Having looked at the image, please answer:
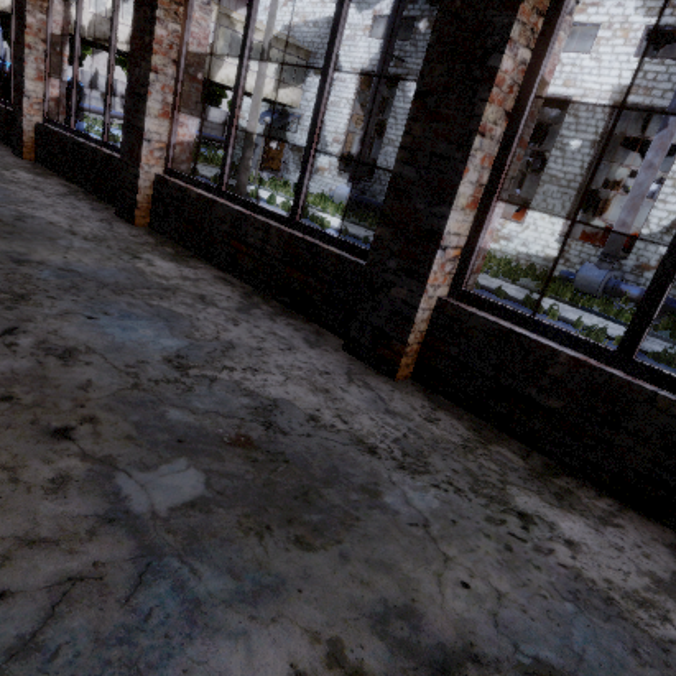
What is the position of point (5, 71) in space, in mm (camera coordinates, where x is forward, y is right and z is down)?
(28412, -17847, -14140)

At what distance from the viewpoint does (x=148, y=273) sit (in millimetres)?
5085

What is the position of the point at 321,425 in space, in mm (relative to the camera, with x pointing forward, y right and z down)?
(3143, -106, 537)

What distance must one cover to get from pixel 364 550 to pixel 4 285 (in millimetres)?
3376

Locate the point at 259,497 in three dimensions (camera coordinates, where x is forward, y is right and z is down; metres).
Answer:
(2.34, -0.36, 0.73)

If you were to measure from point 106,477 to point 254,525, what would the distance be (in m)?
0.67

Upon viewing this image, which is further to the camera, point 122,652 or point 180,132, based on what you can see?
point 180,132

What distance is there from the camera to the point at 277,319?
4.79m

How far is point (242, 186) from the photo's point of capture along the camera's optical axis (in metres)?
22.9

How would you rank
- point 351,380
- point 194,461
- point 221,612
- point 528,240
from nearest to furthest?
point 221,612
point 194,461
point 351,380
point 528,240

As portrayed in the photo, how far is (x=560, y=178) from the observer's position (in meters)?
22.5

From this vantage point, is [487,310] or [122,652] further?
[487,310]

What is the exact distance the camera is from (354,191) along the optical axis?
2855 cm

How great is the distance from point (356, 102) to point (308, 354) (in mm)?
28797

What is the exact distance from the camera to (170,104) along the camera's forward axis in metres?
6.60

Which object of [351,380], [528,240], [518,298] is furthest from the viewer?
[528,240]

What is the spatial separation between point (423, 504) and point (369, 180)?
28.2 m

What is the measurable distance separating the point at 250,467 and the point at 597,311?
17102mm

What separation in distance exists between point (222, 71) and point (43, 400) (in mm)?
29707

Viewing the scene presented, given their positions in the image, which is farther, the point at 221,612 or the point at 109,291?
the point at 109,291

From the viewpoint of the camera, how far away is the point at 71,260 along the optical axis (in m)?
4.85

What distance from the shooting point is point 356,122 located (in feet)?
104

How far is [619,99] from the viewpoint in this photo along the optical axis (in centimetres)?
2095
